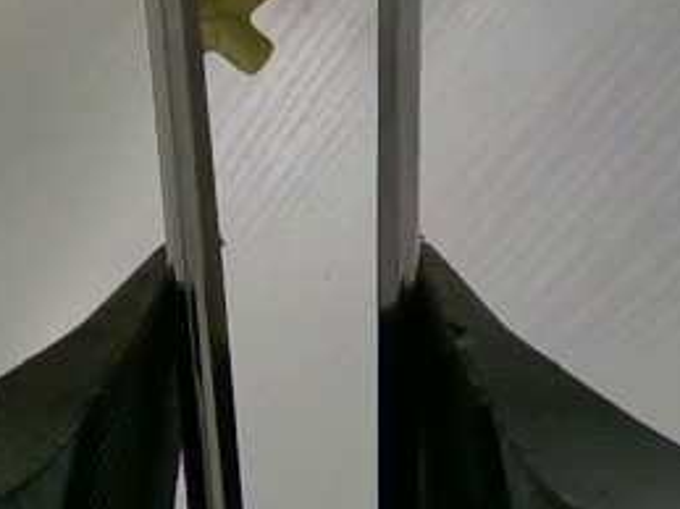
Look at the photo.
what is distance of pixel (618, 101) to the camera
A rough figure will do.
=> 24 centimetres
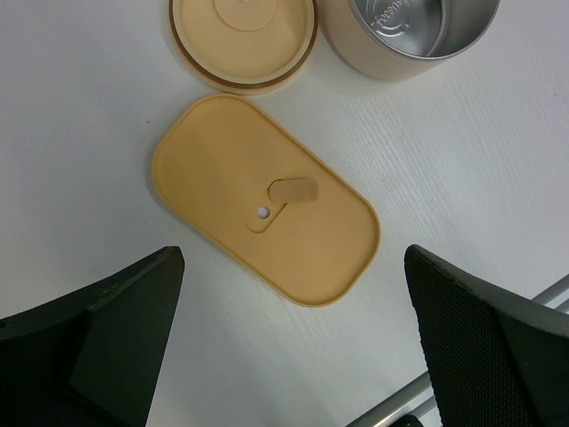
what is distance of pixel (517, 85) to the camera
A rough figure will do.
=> 34 centimetres
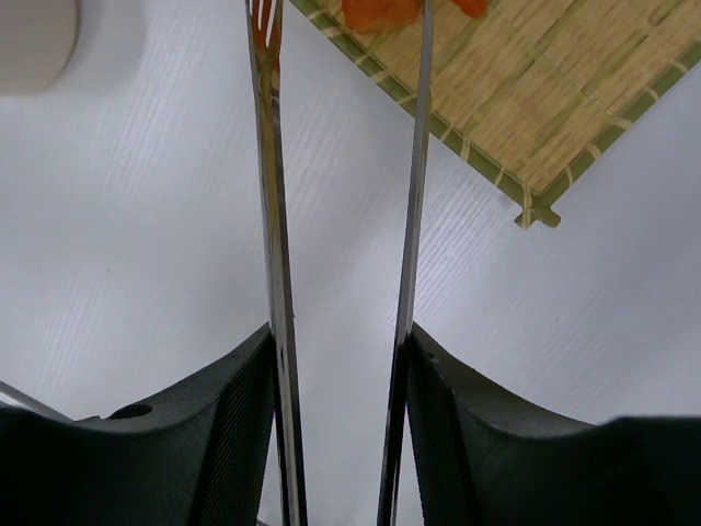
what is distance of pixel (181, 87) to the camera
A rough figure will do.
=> 26 centimetres
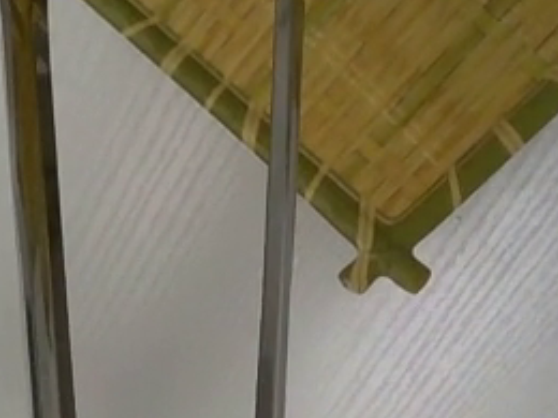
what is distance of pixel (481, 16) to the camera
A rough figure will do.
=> 23 centimetres
